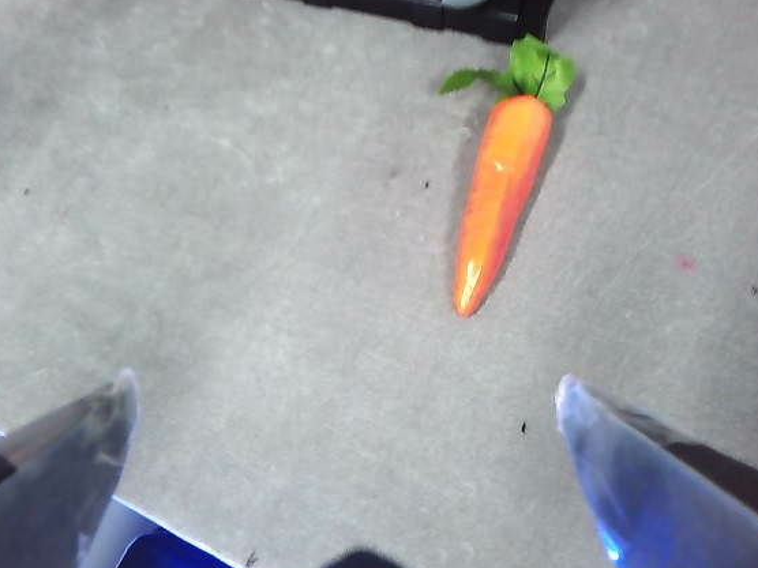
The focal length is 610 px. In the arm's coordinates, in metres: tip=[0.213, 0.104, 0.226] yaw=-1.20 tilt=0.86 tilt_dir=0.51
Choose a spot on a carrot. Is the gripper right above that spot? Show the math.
Carrot: at (540, 75)
Spot straight below the gripper: (410, 511)
Error right in the picture ≈ 0.092 m
Error up in the picture ≈ 0.253 m
Picture right, in the arm's axes = (cos(yaw), sin(yaw)) = (cos(-1.20), sin(-1.20)) = (0.362, -0.932)
Picture up, in the arm's axes = (-sin(yaw), cos(yaw)) = (0.932, 0.362)
Move = error right × picture right + error up × picture up = 0.092 × (0.362, -0.932) + 0.253 × (0.932, 0.362) = (0.269, 0.006) m
Goal = tip + move = (0.213, 0.104) + (0.269, 0.006) = (0.482, 0.110) m
Length of the move = √(0.269² + 0.006²) = 0.269 m
Lined up (within 0.02 m)? 0.269 ≥ 0.02, so no
